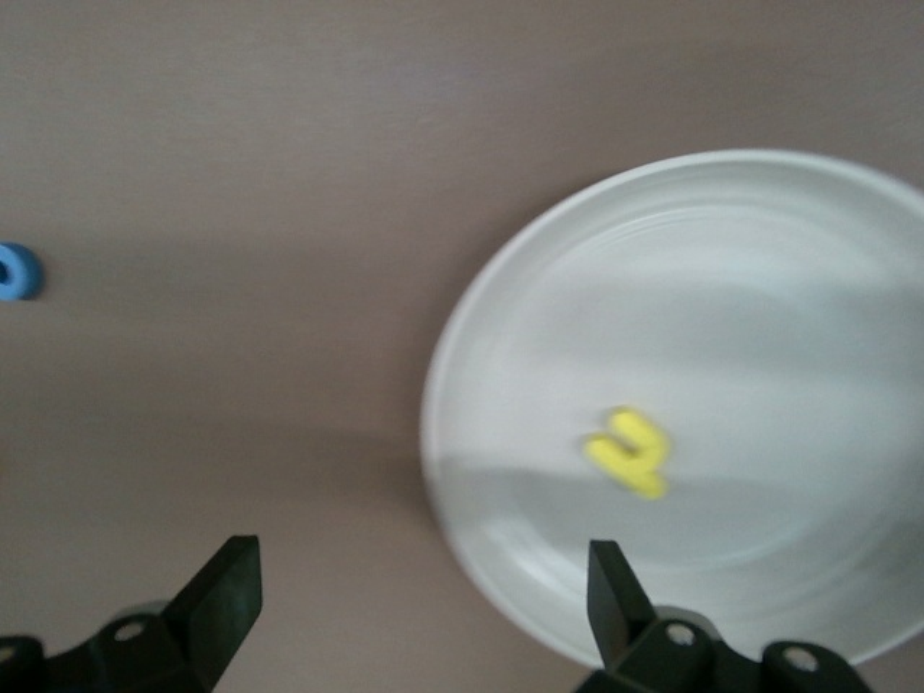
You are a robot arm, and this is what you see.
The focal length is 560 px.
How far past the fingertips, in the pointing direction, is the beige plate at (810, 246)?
1.2 inches

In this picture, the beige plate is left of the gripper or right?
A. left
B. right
B.

